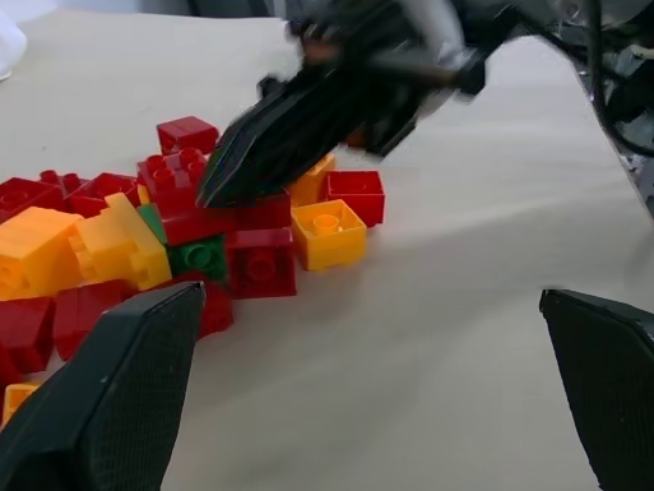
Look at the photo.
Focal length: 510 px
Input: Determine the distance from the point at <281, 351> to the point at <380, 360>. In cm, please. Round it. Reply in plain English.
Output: About 4 centimeters, straight-line.
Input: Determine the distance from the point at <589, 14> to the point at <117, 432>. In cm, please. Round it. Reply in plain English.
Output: About 25 centimeters, straight-line.
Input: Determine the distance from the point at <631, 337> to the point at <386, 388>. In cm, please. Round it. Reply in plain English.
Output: About 13 centimeters, straight-line.
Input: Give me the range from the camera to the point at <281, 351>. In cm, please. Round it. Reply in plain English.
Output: The depth is 21 centimeters.
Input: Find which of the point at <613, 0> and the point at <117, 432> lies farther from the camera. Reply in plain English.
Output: The point at <613, 0> lies farther out.
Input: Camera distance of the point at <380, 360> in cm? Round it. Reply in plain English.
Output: I'd estimate 20 centimeters.
